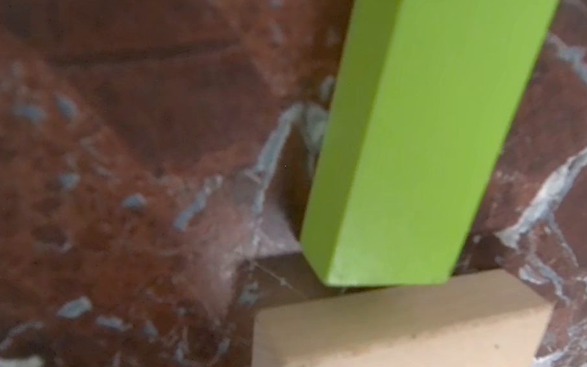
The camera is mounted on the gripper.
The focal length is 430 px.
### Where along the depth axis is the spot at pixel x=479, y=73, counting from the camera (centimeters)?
Maybe 6.1 centimeters.

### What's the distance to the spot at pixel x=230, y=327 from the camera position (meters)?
Depth: 0.075 meters.

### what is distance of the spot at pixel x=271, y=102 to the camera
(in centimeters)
About 6.5 centimeters from the camera.

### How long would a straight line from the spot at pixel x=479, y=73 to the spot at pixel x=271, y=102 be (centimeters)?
Close to 2.9 centimeters.

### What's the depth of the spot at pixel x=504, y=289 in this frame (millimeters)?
88 millimeters, roughly.

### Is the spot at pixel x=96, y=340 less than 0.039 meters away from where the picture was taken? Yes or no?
No.

